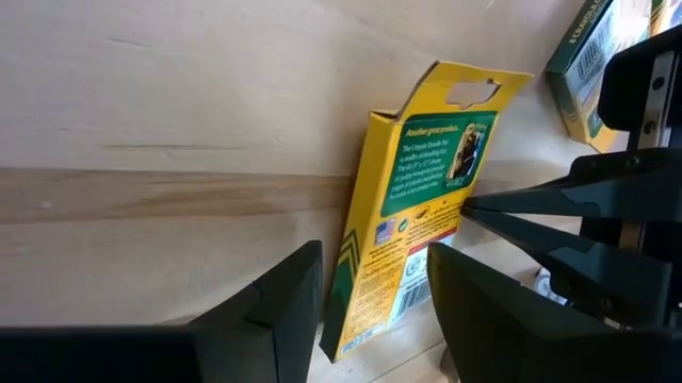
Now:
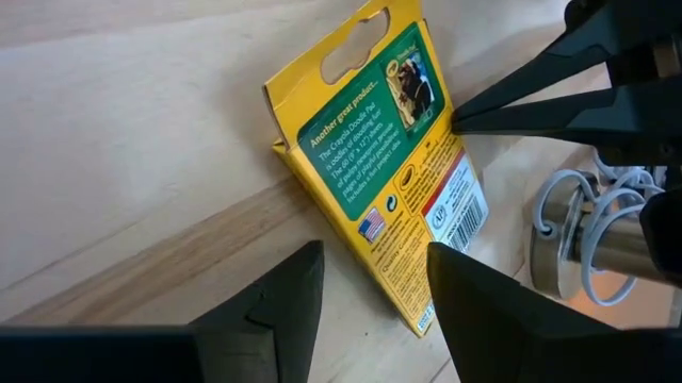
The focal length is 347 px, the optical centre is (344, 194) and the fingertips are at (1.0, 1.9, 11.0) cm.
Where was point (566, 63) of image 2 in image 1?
[566, 205]
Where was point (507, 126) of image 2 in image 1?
[503, 229]
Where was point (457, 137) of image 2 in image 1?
[459, 216]
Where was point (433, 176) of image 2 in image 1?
[431, 229]
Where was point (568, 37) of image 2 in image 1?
[579, 188]
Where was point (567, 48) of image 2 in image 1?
[575, 195]
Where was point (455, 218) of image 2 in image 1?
[419, 277]
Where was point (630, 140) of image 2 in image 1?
[578, 282]
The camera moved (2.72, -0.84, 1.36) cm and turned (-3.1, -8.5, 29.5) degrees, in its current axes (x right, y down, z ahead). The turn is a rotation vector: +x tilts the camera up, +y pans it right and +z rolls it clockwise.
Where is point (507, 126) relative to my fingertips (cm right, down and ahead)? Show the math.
In image 1: (503, 229)
Lens distortion: small
With the camera's turn undone = (503, 229) rotated by (3.1, 8.5, -29.5) degrees = (560, 109)
Shift in x = 560 − 507 = 53 px
Pixels from centre = 560 − 344 = 216 px
Depth = (focal length × move right − pixels from centre × move ahead) ÷ shift = (347 × 2.72 − 216 × 1.36) ÷ 53 = (943.84 − 293.76) ÷ 53 = 650.08 ÷ 53 = 12.3 cm
Right of the camera ≈ 5.9 cm
Down from the camera ≈ -2.5 cm
From the fingertips = (right, down, depth) − fingertips = (5.9, -2.5, 12.3) − (1.0, 1.9, 11.0) = (4.9, -4.4, 1.3) cm
If I closed now, would that point be between the fingertips? no
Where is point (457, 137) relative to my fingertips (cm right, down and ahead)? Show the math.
In image 1: (459, 216)
Lens distortion: small
With the camera's turn undone = (459, 216) rotated by (3.1, 8.5, -29.5) degrees = (508, 122)
Shift in x = 508 − 457 = 51 px
Pixels from centre = 508 − 344 = 164 px
Depth = (focal length × move right − pixels from centre × move ahead) ÷ shift = (347 × 2.72 − 164 × 1.36) ÷ 51 = (943.84 − 223.04) ÷ 51 = 720.8 ÷ 51 = 14.1 cm
Right of the camera = (x − centre x) × depth ÷ focal length = (457 − 344) × 14.1 ÷ 347 = 4.6 cm
Down from the camera = (y − centre y) × depth ÷ focal length = (137 − 194) × 14.1 ÷ 347 = -2.3 cm
From the fingertips = (right, down, depth) − fingertips = (4.6, -2.3, 14.1) − (1.0, 1.9, 11.0) = (3.6, -4.2, 3.1) cm
If I closed now, would that point be between the fingertips? no
